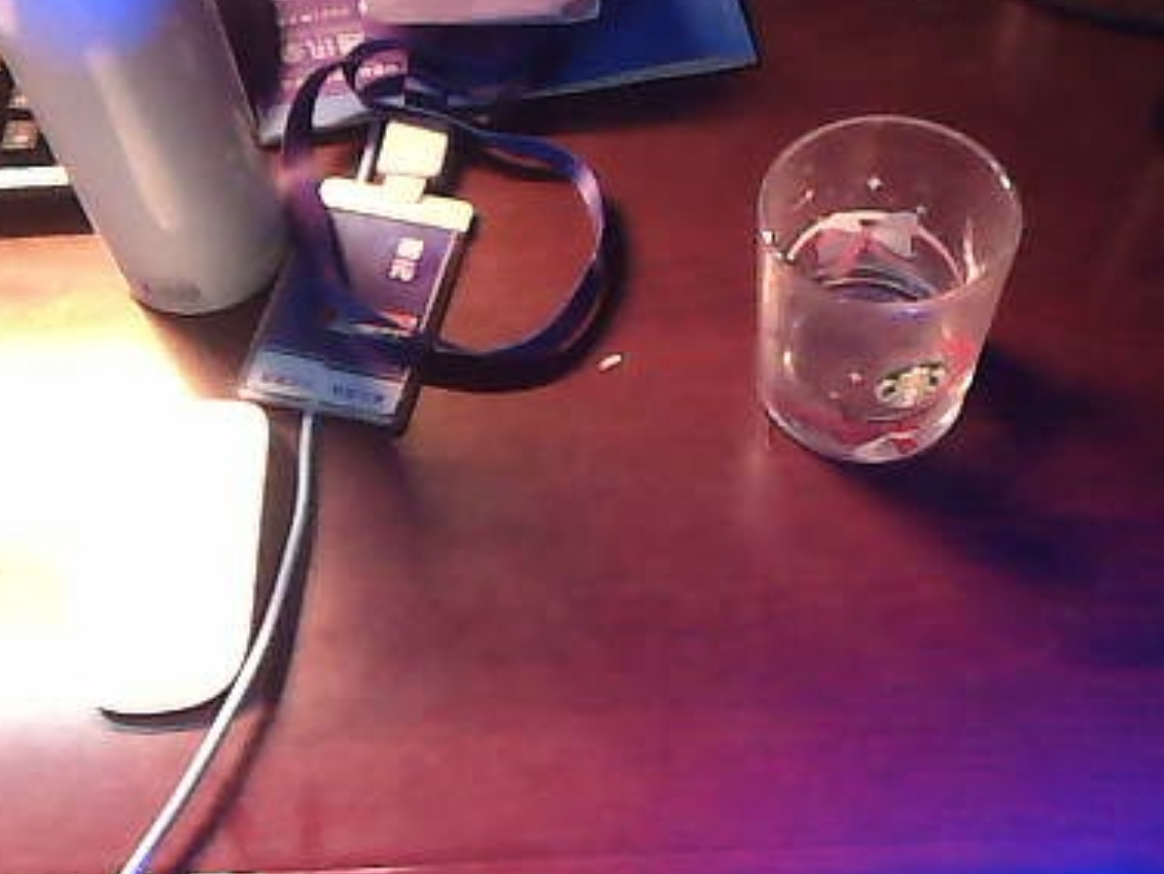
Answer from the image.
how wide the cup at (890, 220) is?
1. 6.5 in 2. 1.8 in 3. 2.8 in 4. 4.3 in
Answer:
3. 2.8 in
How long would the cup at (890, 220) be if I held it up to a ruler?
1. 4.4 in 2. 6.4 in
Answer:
1. 4.4 in
